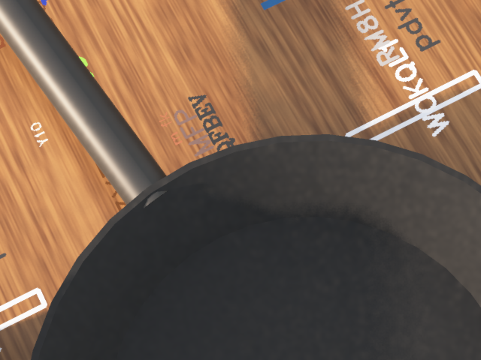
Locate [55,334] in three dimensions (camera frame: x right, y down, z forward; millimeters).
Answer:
(-76, 64, 357)

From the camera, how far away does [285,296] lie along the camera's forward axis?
15.69 inches

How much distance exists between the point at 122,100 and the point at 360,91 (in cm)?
11.9

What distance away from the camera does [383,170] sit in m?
0.384

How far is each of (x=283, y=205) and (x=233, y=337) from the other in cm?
6.5

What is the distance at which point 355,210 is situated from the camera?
404mm

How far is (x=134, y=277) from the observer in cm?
38.7

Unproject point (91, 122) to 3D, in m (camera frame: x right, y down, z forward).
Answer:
(-0.064, -0.025, 0.372)

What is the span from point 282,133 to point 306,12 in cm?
6.7

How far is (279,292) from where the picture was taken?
399 mm

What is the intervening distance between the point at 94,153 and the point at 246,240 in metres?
0.083

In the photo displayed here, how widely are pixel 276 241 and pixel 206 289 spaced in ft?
0.130

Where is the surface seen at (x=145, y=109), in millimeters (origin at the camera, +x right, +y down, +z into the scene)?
(-47, -35, 429)

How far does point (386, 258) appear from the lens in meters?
0.404

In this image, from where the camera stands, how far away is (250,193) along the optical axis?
1.294 ft

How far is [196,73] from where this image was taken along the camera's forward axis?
1.427 feet

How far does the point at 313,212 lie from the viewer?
0.408 metres

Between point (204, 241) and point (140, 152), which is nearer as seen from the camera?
point (140, 152)

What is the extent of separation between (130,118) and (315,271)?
0.389 feet
